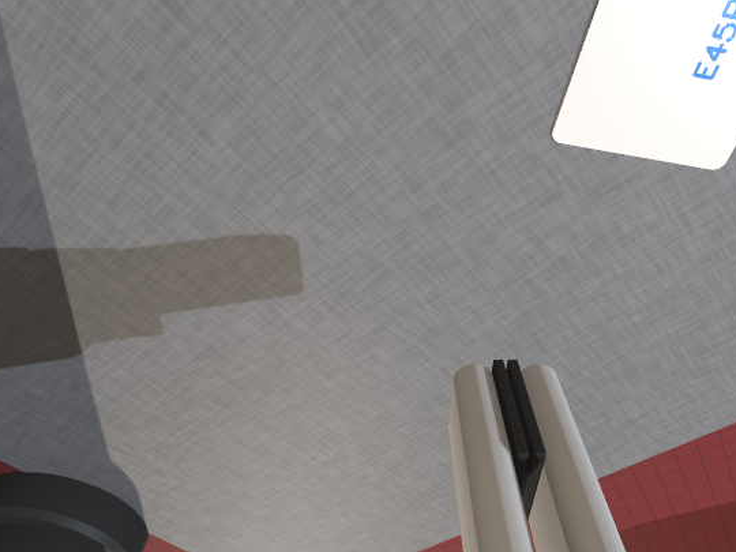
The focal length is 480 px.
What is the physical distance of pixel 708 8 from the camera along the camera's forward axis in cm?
11.5

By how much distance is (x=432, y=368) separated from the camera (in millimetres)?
191

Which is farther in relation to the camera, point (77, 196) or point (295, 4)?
point (77, 196)

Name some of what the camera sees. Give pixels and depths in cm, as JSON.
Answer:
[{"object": "card", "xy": [688, 45], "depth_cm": 12.0}]

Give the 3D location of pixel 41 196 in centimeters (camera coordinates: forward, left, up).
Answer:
(15.8, 10.3, 2.5)

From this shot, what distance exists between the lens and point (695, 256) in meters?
0.155

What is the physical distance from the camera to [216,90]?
0.136 meters

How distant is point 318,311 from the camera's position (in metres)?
0.178

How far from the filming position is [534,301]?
0.557 ft

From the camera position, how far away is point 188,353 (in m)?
0.193

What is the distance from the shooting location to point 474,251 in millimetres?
159

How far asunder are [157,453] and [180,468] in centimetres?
1.4

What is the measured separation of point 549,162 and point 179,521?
0.845 ft

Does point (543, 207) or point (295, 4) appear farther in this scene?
point (543, 207)

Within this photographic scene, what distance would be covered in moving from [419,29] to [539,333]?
11.4 centimetres

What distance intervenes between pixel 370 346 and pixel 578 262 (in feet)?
0.270

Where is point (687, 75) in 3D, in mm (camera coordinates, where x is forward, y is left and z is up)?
(124, -87, 54)
